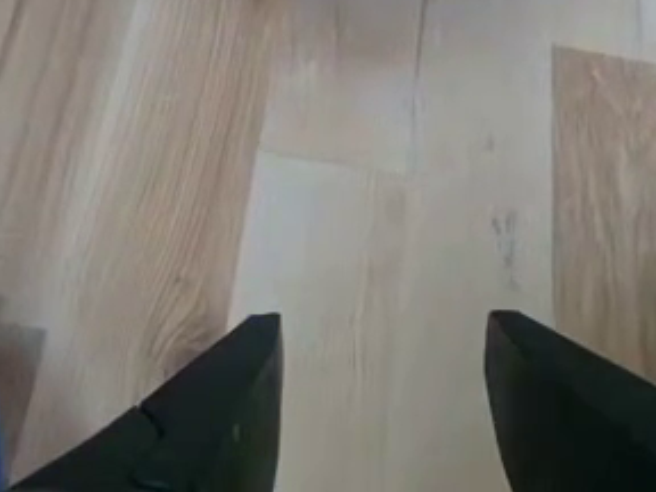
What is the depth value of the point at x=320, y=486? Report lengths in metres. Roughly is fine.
0.18
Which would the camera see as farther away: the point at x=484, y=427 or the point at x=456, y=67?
point at x=456, y=67
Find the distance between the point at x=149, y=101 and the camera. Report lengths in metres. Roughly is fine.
0.21
